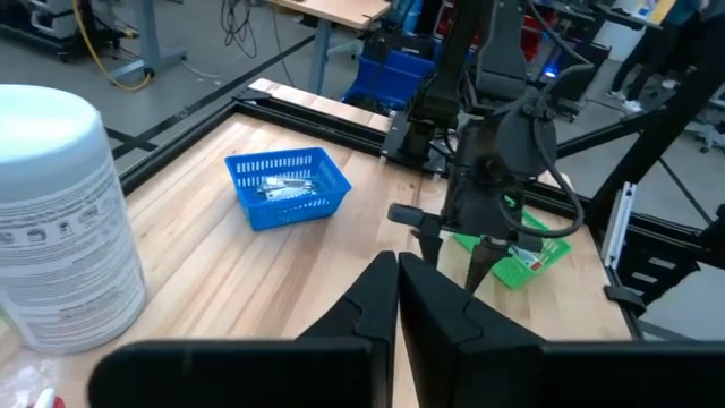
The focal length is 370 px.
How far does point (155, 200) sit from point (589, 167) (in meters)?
3.082

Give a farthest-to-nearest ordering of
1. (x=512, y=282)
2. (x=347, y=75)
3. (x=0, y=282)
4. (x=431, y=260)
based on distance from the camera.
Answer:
(x=347, y=75) → (x=512, y=282) → (x=431, y=260) → (x=0, y=282)

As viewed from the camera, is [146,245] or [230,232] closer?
[146,245]

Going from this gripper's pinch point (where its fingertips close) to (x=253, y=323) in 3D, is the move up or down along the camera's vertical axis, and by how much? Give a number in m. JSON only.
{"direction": "down", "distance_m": 0.107}

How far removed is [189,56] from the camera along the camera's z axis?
2.895 metres

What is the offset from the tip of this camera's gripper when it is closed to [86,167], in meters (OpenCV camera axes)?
(-0.204, -0.047, 0.143)

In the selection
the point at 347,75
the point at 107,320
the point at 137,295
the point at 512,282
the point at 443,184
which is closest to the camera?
the point at 107,320

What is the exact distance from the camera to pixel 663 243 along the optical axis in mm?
680

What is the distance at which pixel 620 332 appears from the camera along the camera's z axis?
50.6cm

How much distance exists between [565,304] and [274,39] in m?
3.751

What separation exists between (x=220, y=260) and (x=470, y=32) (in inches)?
19.11

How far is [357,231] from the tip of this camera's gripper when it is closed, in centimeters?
43.5

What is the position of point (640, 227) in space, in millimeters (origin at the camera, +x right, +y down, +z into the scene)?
(535, 39, 706)

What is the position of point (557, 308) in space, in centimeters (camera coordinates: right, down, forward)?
(27.2, 14.3, 51.5)

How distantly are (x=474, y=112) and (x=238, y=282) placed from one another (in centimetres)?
33.4

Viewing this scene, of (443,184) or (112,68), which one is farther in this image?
(112,68)

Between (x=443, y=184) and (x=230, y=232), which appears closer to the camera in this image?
(x=230, y=232)

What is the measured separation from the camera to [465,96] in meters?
0.422

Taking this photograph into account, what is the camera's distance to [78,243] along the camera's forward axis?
10.61 inches

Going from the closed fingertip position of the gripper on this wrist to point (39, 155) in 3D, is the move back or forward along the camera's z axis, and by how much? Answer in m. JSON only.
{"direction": "forward", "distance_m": 0.114}

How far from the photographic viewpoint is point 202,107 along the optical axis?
7.739ft

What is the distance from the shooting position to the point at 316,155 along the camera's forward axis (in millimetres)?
588

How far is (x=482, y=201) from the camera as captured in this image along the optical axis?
15.30 inches

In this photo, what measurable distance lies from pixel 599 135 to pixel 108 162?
679mm

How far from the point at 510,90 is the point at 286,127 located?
0.448 meters

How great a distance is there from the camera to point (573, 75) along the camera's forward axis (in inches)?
13.92

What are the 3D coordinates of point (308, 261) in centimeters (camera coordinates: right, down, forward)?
(-7.4, 7.1, 48.1)
